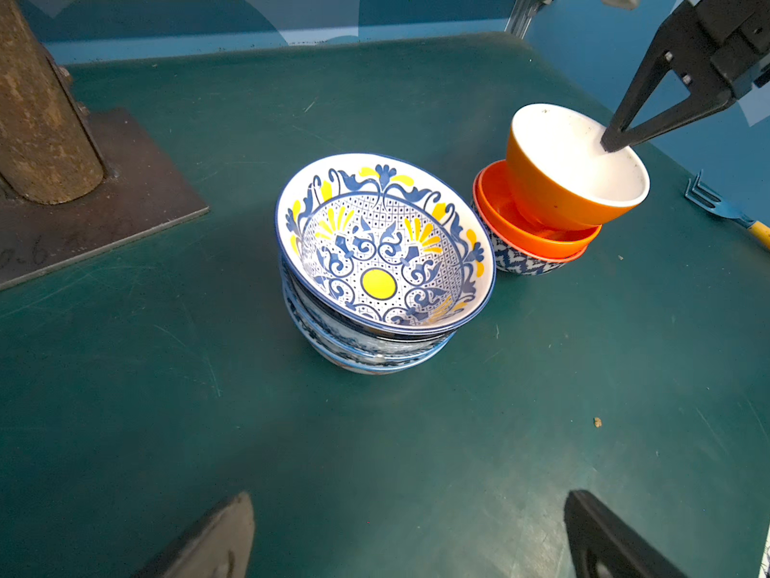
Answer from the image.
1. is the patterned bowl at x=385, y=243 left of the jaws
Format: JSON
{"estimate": true}
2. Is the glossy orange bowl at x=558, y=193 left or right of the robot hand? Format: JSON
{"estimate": "right"}
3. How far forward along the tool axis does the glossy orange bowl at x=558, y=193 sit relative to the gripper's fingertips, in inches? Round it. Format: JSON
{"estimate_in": 7}
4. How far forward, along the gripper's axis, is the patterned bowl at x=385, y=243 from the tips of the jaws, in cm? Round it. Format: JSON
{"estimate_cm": 15}
